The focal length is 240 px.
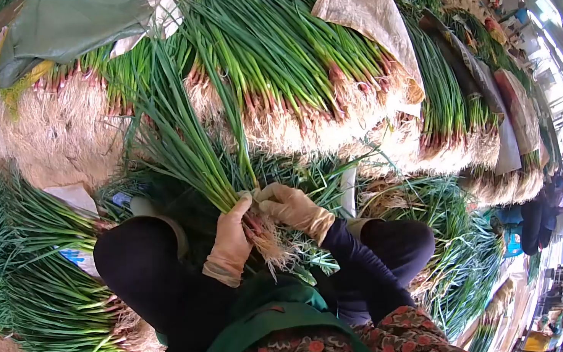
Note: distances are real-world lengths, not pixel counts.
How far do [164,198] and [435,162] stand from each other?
88.2 centimetres

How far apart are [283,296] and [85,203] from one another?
675 mm

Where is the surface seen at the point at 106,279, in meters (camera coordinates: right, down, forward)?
(-0.262, 0.159, 0.258)

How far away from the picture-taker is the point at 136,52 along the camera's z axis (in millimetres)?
440

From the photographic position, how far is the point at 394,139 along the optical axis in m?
0.639

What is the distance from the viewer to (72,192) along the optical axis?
53.3 centimetres

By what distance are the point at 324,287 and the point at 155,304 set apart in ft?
1.126

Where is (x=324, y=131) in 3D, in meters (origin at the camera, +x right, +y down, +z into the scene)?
(0.102, -0.105, 0.543)

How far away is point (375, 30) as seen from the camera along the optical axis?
20.18 inches

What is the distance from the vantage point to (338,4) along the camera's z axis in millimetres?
486

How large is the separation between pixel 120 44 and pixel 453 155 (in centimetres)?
107.1

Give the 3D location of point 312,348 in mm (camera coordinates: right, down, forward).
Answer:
(44, 209, 229)

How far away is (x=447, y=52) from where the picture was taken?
72.2 cm

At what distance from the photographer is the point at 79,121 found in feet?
1.239

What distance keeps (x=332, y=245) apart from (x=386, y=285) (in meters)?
0.125

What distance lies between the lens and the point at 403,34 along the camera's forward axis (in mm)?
585

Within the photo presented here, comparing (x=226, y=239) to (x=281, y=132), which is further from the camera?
(x=281, y=132)

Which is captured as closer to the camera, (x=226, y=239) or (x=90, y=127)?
(x=226, y=239)

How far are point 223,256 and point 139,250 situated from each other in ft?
0.479

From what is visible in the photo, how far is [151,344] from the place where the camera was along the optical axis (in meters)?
0.464
